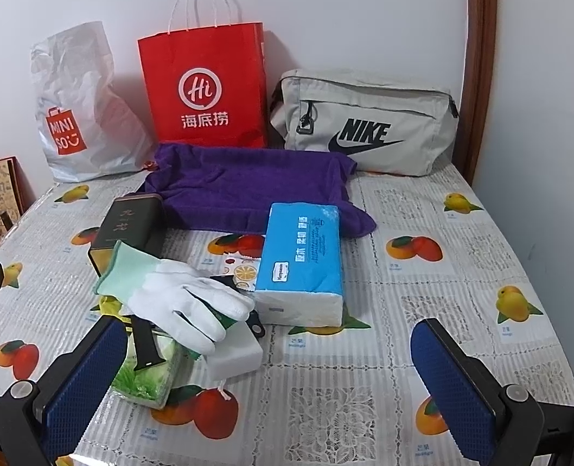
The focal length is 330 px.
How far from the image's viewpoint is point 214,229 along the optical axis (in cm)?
48.6

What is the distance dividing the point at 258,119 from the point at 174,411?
531 mm

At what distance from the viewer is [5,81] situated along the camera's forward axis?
0.613 m

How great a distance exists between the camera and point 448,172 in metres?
0.638

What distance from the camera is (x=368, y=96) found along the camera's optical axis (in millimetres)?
577

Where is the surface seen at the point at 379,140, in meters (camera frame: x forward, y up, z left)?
(0.586, 0.170, -0.172)

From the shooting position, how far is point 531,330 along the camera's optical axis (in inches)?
12.49

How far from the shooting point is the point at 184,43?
526 mm

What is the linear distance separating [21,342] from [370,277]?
0.460 m

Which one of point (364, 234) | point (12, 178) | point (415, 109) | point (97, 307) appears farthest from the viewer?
point (12, 178)

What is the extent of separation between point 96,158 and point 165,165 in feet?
0.510

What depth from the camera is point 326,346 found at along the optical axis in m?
0.330

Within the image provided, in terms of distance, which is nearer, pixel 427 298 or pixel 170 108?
pixel 427 298

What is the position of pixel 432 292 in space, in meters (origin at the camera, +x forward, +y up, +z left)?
(0.387, -0.074, -0.182)

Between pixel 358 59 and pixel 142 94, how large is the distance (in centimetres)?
50.7

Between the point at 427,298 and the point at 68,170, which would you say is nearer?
the point at 427,298

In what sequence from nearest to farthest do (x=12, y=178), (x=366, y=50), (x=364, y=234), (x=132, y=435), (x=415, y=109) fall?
(x=132, y=435) < (x=364, y=234) < (x=415, y=109) < (x=366, y=50) < (x=12, y=178)

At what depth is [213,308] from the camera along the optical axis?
295mm

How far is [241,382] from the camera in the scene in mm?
299

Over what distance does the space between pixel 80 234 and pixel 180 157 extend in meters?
0.254

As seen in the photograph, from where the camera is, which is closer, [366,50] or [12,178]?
[366,50]

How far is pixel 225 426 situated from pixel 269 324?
0.126 m

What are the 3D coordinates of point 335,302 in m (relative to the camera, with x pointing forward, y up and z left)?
(0.327, -0.069, -0.048)
